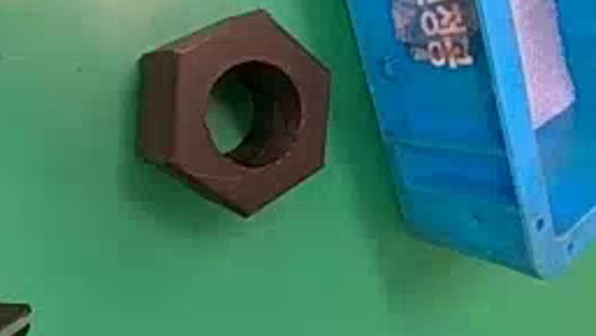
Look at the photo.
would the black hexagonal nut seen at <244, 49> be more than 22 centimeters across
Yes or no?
No.
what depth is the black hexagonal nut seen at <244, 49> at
About 23.1 centimeters.
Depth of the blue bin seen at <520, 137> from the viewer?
About 25.1 centimeters.
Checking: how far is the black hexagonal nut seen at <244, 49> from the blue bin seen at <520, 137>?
About 14.5 centimeters.
